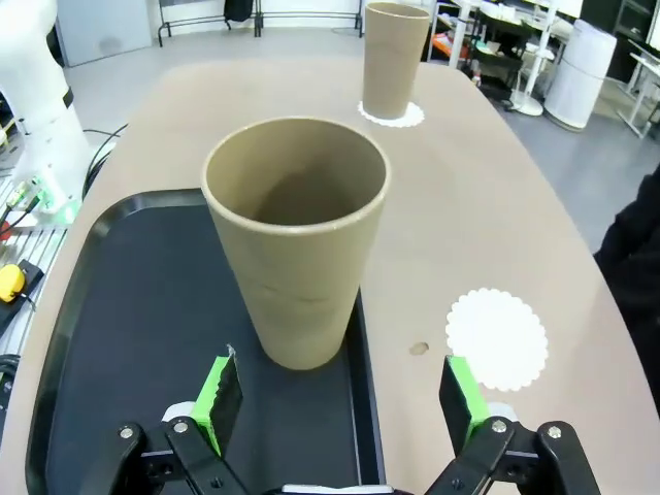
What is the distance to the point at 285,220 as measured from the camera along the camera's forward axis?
241mm

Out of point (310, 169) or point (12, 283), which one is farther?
point (12, 283)

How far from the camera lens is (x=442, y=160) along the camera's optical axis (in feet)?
1.48

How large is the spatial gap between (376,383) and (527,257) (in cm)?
21.2

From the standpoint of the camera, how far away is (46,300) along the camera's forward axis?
0.932ft

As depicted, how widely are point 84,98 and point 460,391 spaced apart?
3.30 m

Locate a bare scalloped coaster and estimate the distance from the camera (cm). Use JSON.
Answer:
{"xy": [496, 338], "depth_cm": 29.2}

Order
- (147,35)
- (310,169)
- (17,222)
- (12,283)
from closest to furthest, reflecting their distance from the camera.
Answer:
(310,169), (12,283), (17,222), (147,35)

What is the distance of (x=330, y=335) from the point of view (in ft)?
0.75

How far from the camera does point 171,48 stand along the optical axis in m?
2.95

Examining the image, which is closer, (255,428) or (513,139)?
(255,428)

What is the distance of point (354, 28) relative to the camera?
3.40 meters

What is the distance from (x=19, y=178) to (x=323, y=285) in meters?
0.68

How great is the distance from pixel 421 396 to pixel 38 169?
664 mm

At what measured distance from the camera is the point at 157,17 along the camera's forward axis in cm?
290.7

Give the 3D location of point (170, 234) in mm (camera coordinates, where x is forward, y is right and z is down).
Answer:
(343, -161, -22)

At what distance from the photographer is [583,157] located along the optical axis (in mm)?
2128

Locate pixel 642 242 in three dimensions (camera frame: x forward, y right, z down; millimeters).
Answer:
(414, 448, -21)
